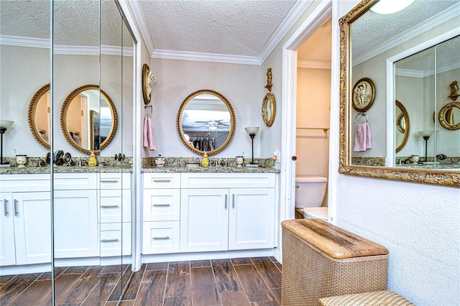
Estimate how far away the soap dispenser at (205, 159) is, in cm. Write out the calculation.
Endpoints: (205, 151), (205, 167)
True size ≈ 19.1 cm
Apparent size = 167 − 151 = 16 px
Focal length ≈ 230 px
Depth = focal length × true size ÷ apparent size = 230 × 19.1 ÷ 16 = 274.6 cm
